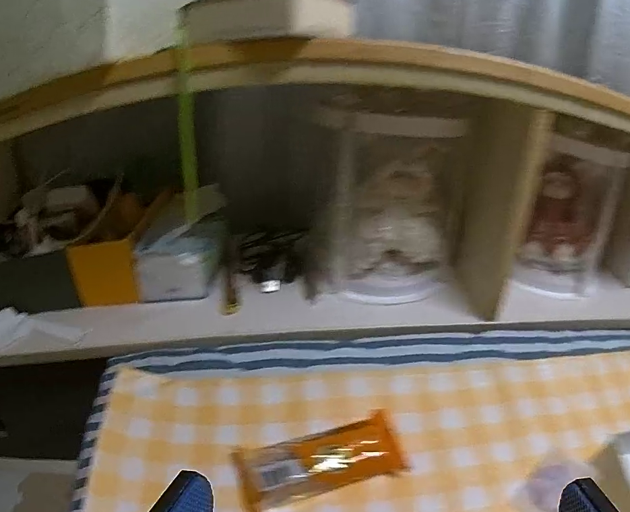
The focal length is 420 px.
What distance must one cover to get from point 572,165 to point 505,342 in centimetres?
27.5

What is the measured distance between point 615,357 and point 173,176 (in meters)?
0.64

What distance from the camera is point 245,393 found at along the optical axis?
1.196 ft

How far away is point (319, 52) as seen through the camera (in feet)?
1.06

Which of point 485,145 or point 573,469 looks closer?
point 573,469

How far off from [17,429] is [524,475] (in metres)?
0.67

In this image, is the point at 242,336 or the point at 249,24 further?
the point at 242,336

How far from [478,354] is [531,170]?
0.641 ft

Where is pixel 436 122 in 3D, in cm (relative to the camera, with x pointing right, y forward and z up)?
(11.9, 42.5, 14.4)

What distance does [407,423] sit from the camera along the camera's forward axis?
34.1 cm

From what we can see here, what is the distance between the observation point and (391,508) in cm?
27.8

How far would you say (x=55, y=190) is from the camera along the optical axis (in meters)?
0.49

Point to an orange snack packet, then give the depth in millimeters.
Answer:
[321,464], 292 millimeters

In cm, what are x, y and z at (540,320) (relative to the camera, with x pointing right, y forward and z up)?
(27.0, 46.5, -6.9)

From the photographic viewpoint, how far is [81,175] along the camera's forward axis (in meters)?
0.59

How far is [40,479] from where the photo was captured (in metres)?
0.55

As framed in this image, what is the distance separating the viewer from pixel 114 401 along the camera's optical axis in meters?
0.34

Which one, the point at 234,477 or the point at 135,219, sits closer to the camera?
the point at 234,477
